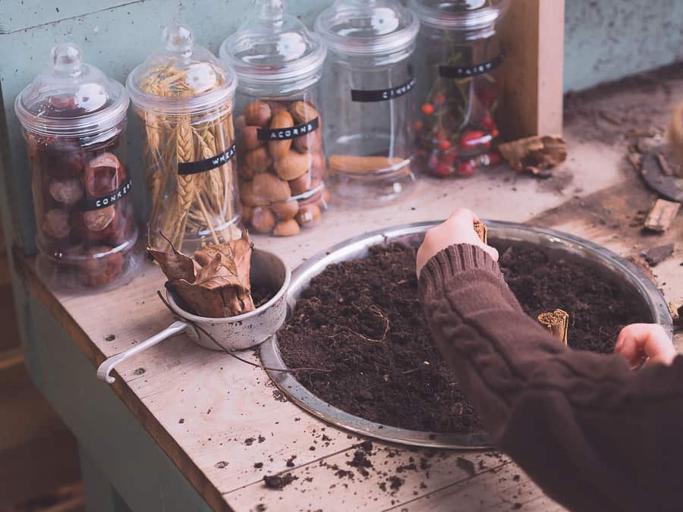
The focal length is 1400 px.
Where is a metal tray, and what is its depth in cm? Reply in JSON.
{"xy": [415, 239], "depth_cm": 153.6}
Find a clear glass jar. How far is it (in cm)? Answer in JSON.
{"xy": [78, 173], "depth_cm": 141.2}
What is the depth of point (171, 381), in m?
1.335
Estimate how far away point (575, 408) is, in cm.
109.6
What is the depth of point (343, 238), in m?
1.537
